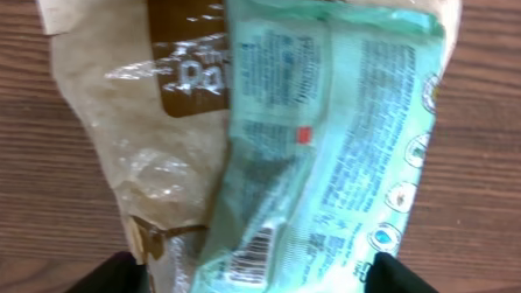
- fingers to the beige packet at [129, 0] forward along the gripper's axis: 7.5 centimetres
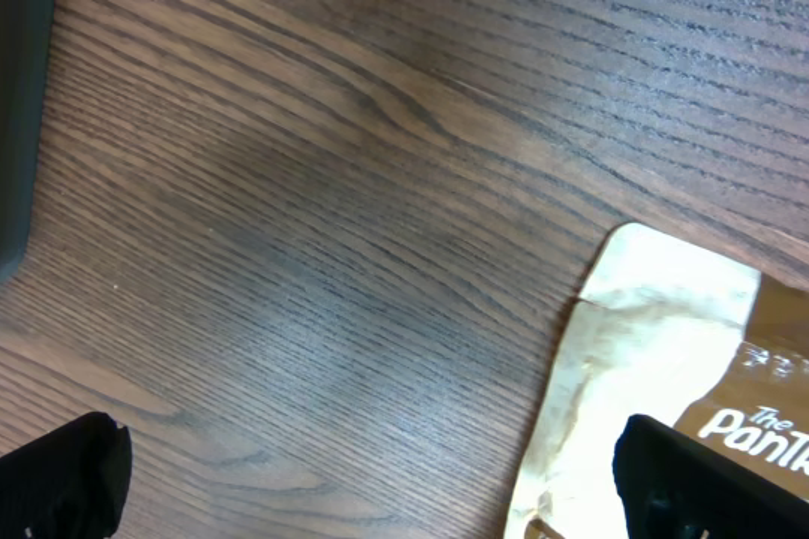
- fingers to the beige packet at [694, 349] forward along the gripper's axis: 5.3 centimetres
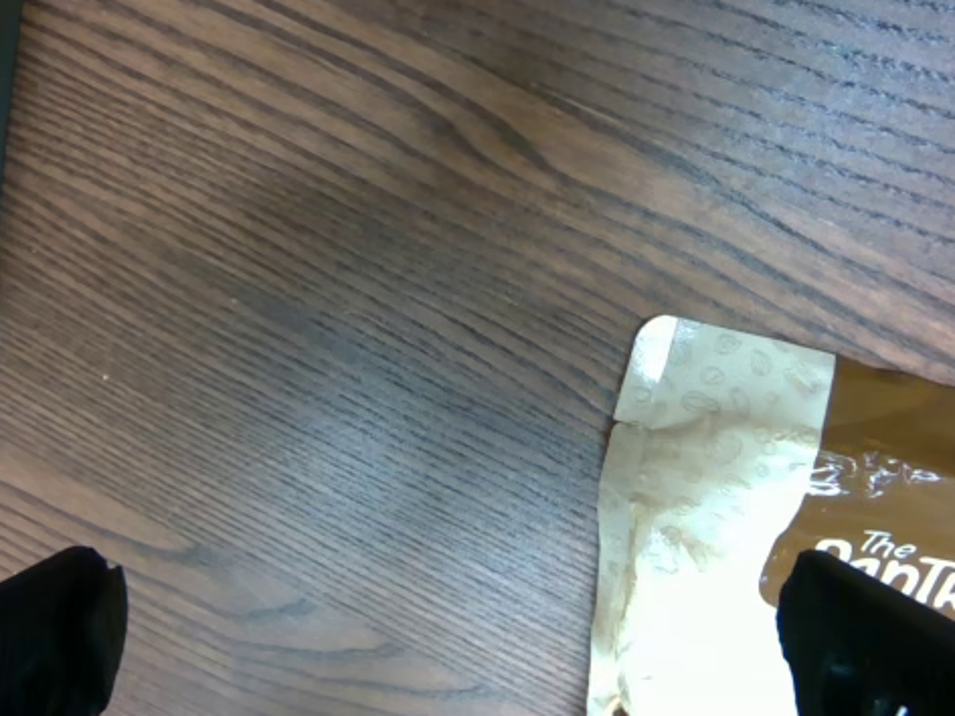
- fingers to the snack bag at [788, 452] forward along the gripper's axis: 6.0 centimetres
